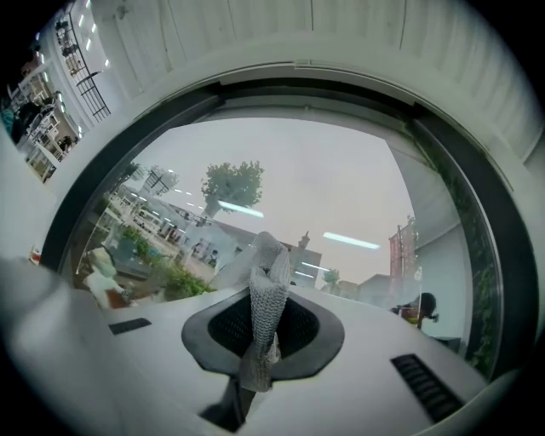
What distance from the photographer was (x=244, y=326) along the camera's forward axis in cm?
7.9

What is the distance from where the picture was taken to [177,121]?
2.178 feet

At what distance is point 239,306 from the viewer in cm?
7.8

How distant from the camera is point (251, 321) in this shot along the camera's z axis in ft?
0.266

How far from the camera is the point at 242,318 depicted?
78mm

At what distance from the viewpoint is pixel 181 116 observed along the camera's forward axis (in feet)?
2.212

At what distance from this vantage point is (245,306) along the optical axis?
0.080 m

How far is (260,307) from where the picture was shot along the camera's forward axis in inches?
3.06
